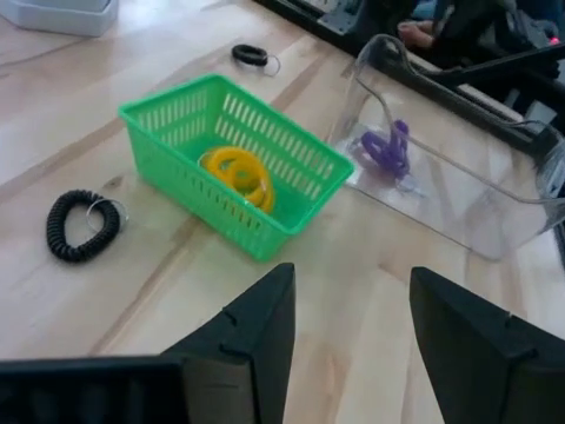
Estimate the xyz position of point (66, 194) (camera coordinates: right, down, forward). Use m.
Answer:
(-0.149, -0.012, 0.281)

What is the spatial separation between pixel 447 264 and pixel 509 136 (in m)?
0.404

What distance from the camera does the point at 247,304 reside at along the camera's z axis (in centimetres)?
8.0

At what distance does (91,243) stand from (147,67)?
0.245 m

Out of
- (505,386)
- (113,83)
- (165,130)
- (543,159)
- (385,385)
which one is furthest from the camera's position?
(543,159)

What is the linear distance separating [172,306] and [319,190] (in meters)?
0.164

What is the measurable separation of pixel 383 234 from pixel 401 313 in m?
0.086

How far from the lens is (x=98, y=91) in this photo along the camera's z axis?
0.376 m

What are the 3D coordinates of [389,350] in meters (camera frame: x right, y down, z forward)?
(0.079, 0.103, 0.274)

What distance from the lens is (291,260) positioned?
1.009 ft

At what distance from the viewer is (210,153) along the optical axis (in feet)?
1.144

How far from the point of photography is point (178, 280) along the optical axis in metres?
0.271

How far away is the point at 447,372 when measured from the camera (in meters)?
0.078

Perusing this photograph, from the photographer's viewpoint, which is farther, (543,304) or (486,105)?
(486,105)

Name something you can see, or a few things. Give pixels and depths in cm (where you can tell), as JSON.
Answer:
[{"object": "orange-yellow coiled keychain", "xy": [238, 174], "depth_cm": 33.6}, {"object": "clear bin", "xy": [460, 165]}]

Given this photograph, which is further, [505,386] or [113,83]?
[113,83]

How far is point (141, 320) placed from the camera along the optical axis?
243 millimetres

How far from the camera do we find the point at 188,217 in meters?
0.310
